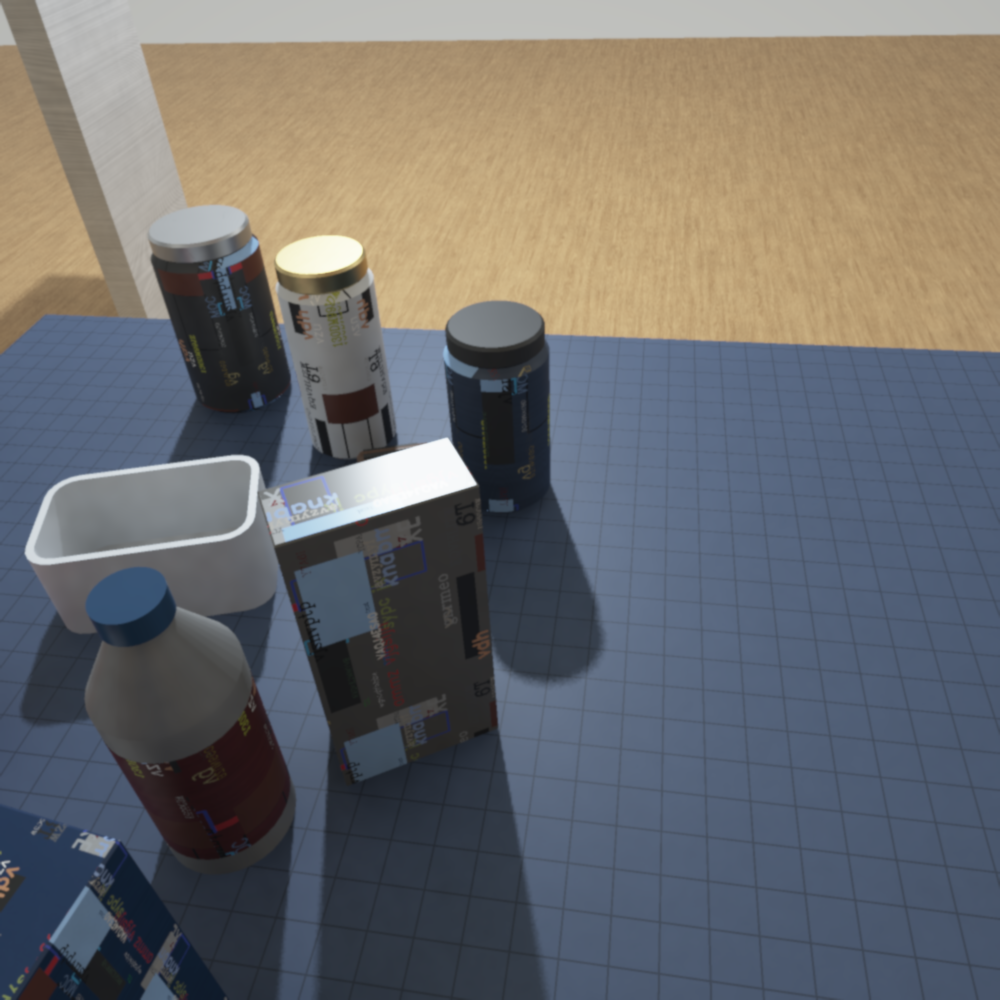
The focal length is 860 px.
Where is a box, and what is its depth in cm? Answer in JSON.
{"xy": [390, 603], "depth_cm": 37.3}
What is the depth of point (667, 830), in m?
0.417
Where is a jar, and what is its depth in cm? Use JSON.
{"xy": [220, 307], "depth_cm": 63.6}
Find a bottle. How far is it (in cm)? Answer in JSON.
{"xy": [186, 725], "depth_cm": 33.9}
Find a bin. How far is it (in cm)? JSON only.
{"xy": [153, 519], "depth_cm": 57.7}
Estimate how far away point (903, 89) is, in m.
3.470
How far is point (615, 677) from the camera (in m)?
0.487
